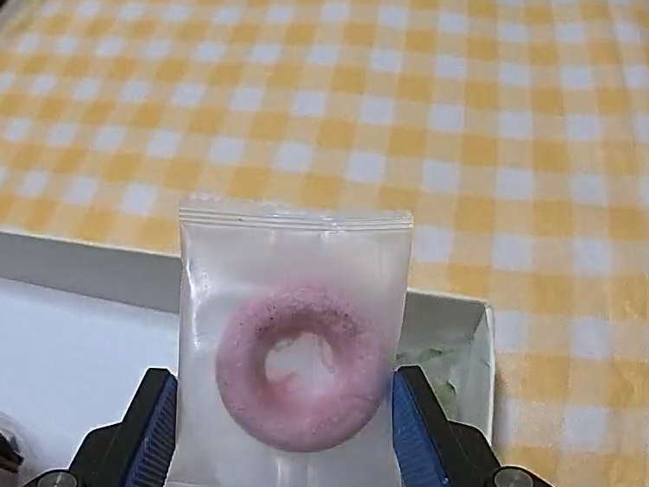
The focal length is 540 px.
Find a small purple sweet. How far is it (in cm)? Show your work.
Pixel: (288, 415)
Edges: (225, 407), (378, 331)
Size in pixels = √((378 − 225)² + (407 − 331)²) = 171 px
True size ≈ 3.9 cm
Distance from the camera = focal length × true size / size in pixels = 540 × 3.9 / 171 = 12.3 cm
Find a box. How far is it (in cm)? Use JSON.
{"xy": [43, 330], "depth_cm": 24.7}
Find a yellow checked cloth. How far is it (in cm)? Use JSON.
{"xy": [508, 111], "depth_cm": 26.4}
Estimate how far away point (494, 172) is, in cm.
24.9
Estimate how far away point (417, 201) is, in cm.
25.2
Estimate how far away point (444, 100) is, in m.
0.277
